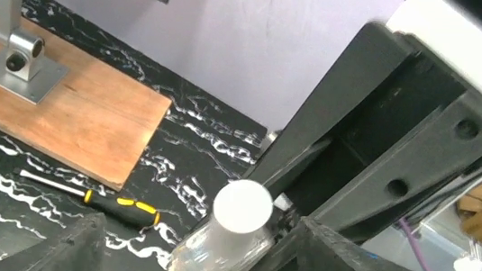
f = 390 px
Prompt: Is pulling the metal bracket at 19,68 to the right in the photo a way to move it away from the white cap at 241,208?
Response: no

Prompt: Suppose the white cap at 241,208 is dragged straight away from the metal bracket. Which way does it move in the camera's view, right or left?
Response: right

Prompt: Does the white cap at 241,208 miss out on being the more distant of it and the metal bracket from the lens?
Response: yes

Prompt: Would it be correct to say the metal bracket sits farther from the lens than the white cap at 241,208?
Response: yes

